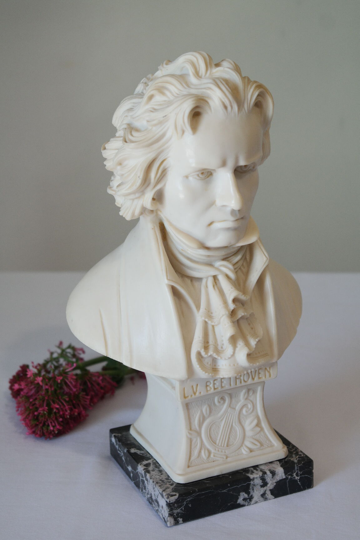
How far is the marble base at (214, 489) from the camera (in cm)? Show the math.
Opposite edges: (112, 457), (313, 466)
Actual span ≈ 14.2 cm
Span in pixels = √((313 − 112)² + (466 − 457)²) = 201 px
Focal length ≈ 1030 px
Depth = focal length × actual span ÷ span in pixels = 1030 × 14.2 ÷ 201 = 72.8 cm
